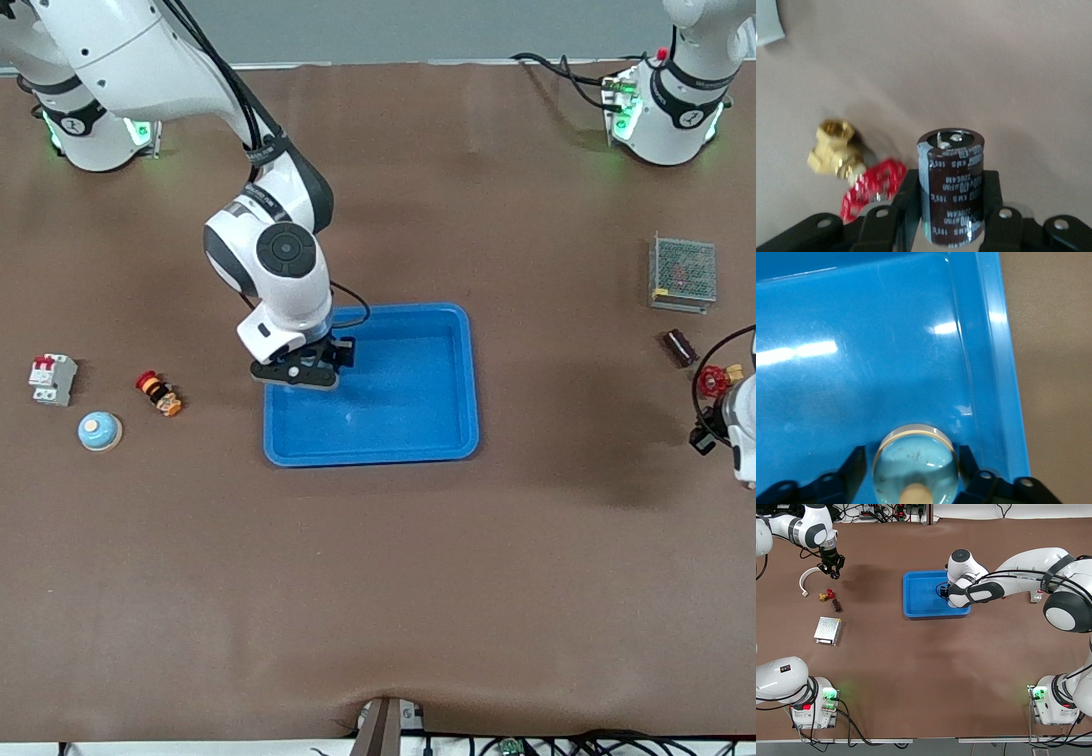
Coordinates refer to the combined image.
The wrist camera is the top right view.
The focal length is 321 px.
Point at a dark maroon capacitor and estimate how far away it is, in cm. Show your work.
Location: (949, 195)
Endpoints: (950, 128), (950, 247)
Size in the image = 247 − 128 = 119 px
Real size ≈ 5.2 cm
Depth = focal length × real size / size in the image = 321 × 5.2 / 119 = 14.0 cm
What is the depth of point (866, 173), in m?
0.202
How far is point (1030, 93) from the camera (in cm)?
20.3
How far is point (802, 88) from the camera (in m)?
0.253
